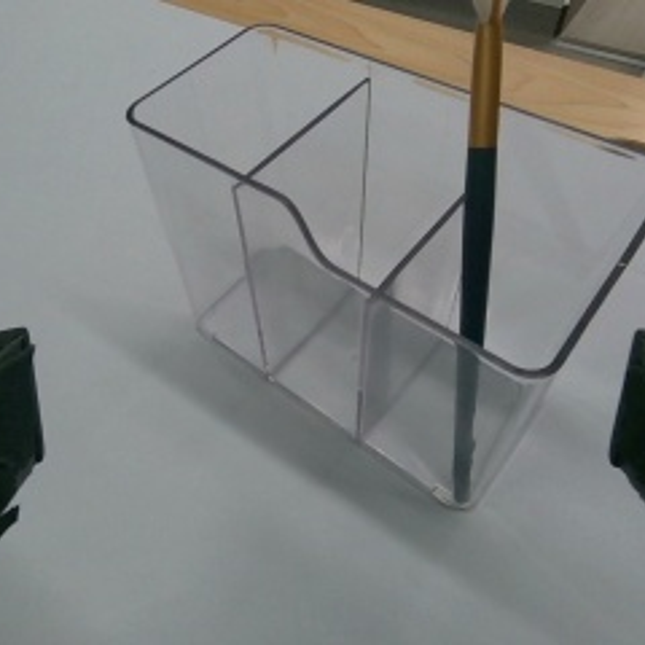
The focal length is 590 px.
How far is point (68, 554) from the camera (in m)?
0.192
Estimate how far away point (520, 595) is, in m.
0.173
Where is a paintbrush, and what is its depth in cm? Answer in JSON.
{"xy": [485, 186], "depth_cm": 15.0}
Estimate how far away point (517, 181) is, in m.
0.161
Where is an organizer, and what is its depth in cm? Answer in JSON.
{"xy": [302, 141], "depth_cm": 16.1}
